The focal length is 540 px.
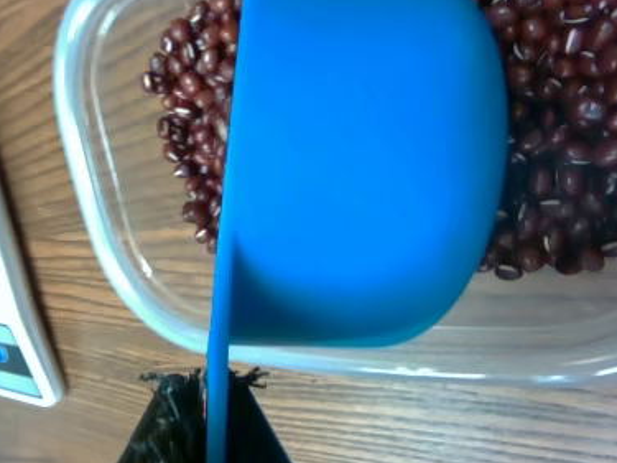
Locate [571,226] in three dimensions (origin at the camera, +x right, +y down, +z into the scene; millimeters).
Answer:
(60, -1, 135)

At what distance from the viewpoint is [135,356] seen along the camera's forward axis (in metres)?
0.28

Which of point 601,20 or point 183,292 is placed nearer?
point 601,20

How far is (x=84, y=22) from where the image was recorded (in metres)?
0.14

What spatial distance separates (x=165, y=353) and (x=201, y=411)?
0.21m

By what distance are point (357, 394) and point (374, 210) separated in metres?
0.14

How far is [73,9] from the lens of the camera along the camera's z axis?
0.443 feet

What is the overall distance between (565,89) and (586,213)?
29 mm

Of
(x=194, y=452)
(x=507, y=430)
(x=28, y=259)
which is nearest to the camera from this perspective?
(x=194, y=452)

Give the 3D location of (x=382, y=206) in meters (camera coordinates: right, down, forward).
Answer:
(0.013, -0.005, 0.102)

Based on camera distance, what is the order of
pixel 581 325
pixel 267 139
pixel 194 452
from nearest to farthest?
pixel 194 452, pixel 267 139, pixel 581 325

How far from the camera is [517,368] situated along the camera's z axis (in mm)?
197

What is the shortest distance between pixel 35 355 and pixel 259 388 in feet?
0.48

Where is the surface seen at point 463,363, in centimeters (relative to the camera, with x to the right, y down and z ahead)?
(5.4, 4.7, 20.5)

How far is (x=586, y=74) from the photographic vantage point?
0.13 meters

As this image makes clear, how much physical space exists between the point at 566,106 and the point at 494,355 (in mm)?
99

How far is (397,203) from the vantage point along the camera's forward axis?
0.339ft

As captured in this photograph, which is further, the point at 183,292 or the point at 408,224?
the point at 183,292

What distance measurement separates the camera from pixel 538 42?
131 mm

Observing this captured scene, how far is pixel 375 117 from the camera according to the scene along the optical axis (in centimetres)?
10.3

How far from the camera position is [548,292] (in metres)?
0.18

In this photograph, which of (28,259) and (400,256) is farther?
(28,259)

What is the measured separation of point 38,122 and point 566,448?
26.8 centimetres
